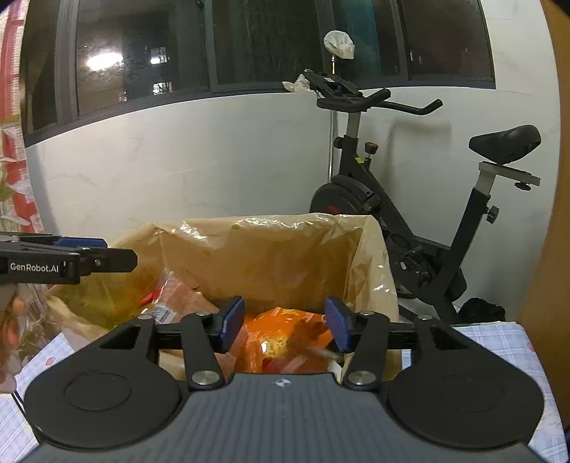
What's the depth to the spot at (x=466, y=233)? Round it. About 27 inches.
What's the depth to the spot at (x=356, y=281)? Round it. About 9 inches.
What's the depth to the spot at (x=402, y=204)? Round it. About 46 inches.
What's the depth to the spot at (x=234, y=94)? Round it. About 45 inches.
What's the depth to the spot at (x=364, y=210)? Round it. About 40 inches.
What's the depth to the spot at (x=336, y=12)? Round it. About 47 inches.
